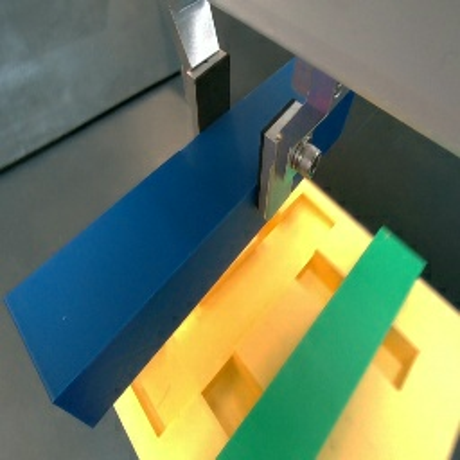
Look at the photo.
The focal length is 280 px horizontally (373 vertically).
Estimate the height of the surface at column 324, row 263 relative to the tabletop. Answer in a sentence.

It's 4.6 centimetres up.

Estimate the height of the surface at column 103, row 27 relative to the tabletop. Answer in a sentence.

Its height is 6.3 centimetres.

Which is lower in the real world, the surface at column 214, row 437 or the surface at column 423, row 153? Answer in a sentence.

It's the surface at column 214, row 437.

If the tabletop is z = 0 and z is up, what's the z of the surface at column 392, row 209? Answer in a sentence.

It's 3.4 centimetres up.

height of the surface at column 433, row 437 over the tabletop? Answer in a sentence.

It's 5.3 centimetres up.

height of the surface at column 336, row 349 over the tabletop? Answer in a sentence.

Its height is 8.0 centimetres.

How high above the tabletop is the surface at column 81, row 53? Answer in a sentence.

It's 5.2 centimetres up.

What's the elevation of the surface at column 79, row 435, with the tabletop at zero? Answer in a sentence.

It's 0.0 centimetres up.

